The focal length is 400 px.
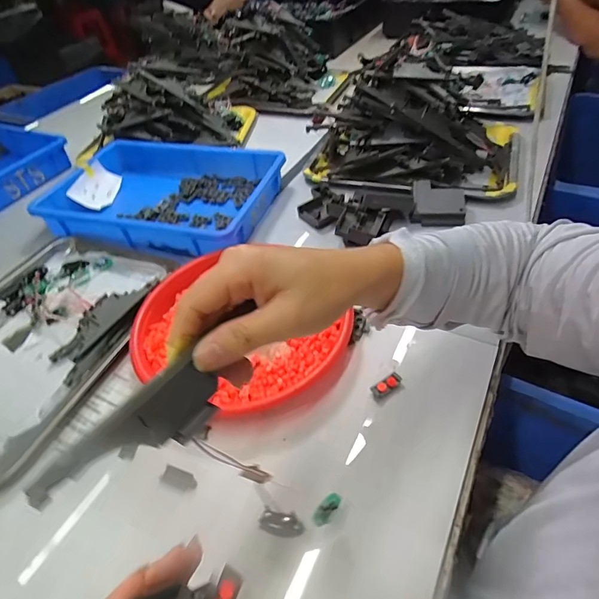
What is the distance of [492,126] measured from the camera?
0.79m

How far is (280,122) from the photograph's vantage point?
96.8 cm

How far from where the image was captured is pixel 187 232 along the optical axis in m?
0.55

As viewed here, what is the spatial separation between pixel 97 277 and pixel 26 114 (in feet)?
4.76

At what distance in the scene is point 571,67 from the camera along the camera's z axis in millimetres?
1023

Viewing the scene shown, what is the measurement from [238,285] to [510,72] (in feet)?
3.55

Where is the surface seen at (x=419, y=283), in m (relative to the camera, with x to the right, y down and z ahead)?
(0.081, -0.011, 0.272)

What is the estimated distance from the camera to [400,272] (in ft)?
0.86

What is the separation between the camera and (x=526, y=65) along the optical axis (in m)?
0.98

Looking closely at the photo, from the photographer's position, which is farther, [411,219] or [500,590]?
[411,219]

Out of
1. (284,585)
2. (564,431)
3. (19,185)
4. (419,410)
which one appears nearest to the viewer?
(284,585)

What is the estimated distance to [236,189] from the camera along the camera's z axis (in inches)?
28.51

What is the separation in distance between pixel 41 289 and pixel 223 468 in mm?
400

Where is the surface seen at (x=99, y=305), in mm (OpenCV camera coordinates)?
(-247, 8, 496)

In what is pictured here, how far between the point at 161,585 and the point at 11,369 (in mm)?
402

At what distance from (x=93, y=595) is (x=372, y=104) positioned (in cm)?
70.7

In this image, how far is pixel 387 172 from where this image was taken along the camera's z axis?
0.67 metres

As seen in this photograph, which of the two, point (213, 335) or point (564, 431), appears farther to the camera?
point (564, 431)

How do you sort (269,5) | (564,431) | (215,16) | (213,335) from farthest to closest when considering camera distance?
(215,16) > (269,5) > (564,431) > (213,335)

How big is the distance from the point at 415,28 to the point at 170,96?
30.83 inches

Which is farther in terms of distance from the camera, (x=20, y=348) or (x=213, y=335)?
(x=20, y=348)

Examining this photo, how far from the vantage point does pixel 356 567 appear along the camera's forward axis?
0.32 metres

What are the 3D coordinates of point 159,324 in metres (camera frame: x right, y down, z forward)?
(-0.175, 0.031, 0.501)
